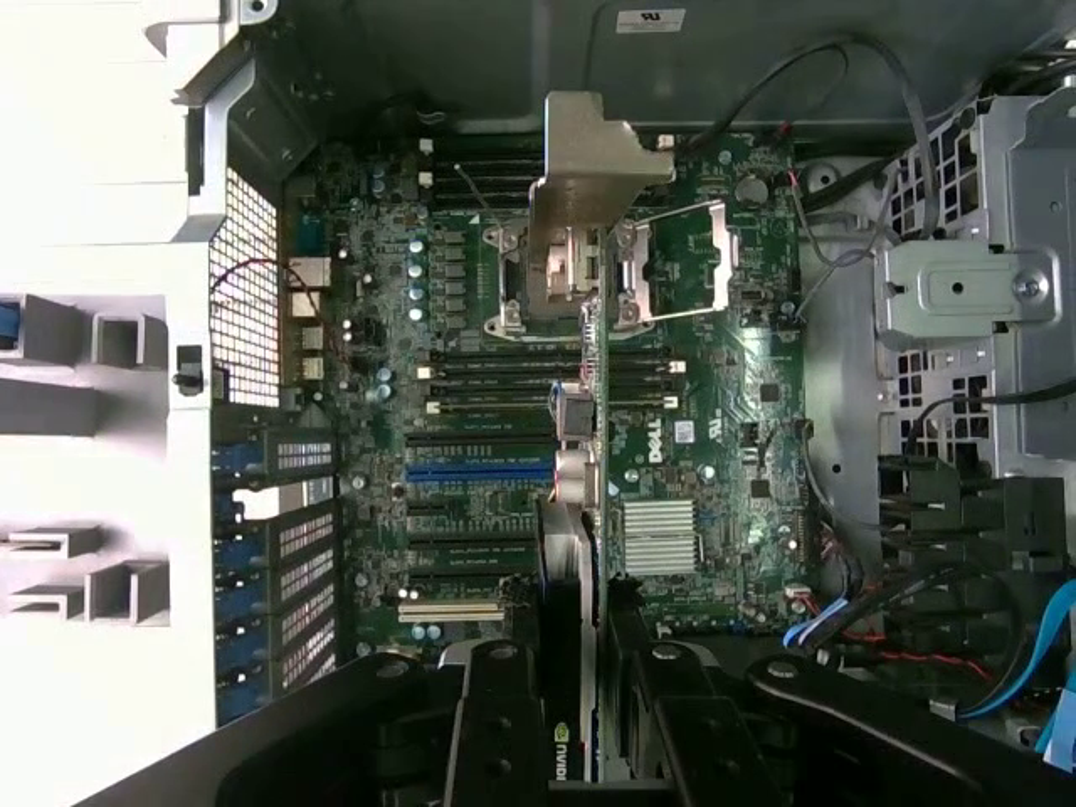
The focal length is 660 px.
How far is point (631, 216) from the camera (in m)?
0.41
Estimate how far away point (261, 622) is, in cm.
29.2
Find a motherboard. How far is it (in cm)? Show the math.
Location: (443, 353)
Edges: (320, 406), (800, 380)
Size in pixels = √((800 - 320)² + (406 - 380)²) = 481 px
Physical size ≈ 29.3 cm
Depth = focal length · physical size / size in pixels = 660 · 29.3 / 481 = 40.2 cm
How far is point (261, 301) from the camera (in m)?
0.34
